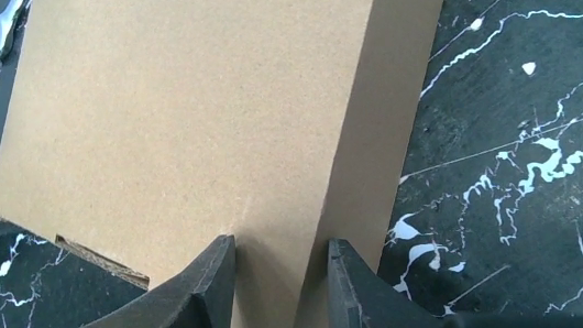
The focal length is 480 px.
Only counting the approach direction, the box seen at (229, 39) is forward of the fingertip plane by 6.2cm.
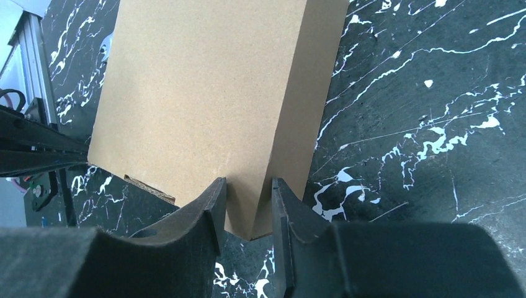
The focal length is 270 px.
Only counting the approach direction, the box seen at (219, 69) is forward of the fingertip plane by 5.6cm.
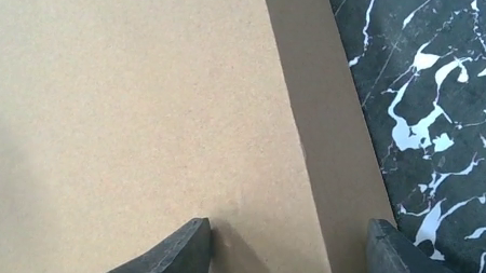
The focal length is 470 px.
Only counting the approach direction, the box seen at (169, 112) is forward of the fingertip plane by 4.7cm.
